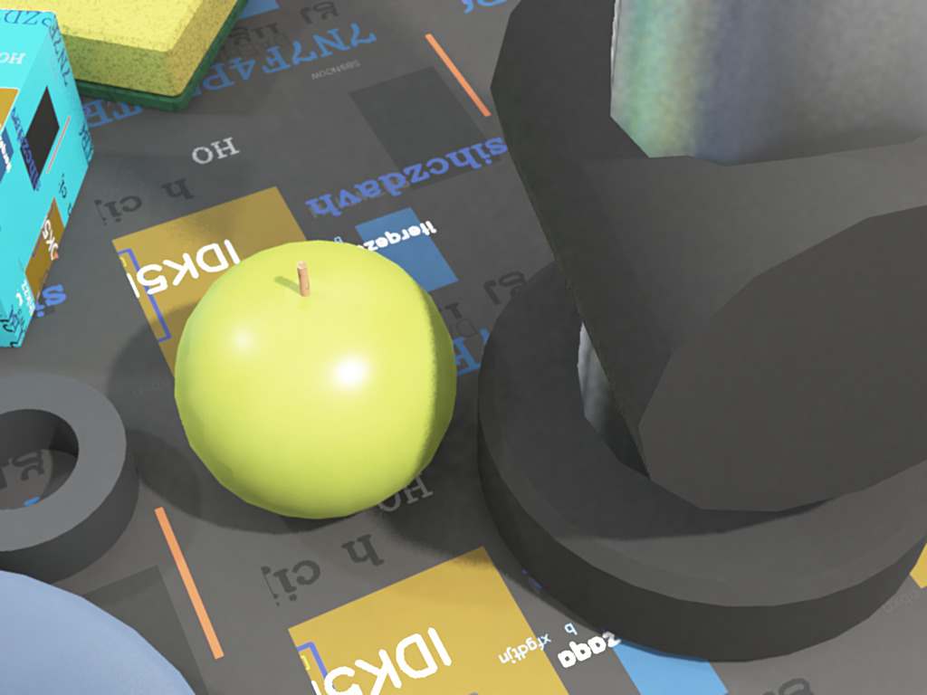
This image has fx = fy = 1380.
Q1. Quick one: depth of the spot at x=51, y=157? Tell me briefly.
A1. That's 0.423 m.

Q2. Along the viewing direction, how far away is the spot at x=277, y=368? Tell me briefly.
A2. Looks like 0.325 m.

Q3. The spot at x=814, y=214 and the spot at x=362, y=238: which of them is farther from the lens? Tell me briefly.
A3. It would be the spot at x=362, y=238.

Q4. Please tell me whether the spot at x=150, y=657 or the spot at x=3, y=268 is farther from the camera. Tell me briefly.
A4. The more distant is the spot at x=3, y=268.

